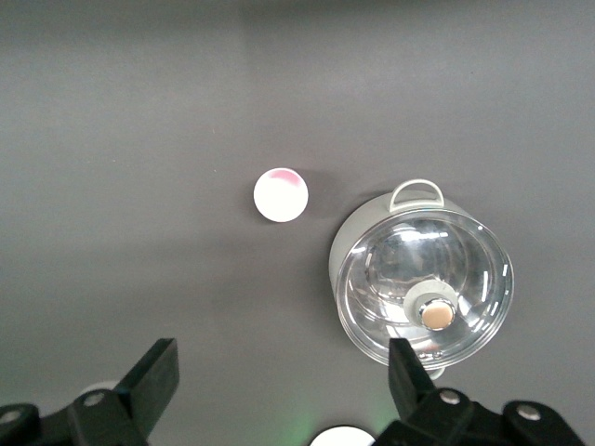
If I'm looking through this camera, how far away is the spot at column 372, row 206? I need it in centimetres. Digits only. 53.7
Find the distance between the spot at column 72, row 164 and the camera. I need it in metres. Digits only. 0.583
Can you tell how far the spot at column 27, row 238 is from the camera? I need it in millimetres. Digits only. 619
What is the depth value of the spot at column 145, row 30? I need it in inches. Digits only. 20.8
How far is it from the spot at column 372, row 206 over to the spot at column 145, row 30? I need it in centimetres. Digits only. 42.6
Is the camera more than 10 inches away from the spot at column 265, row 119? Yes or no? yes
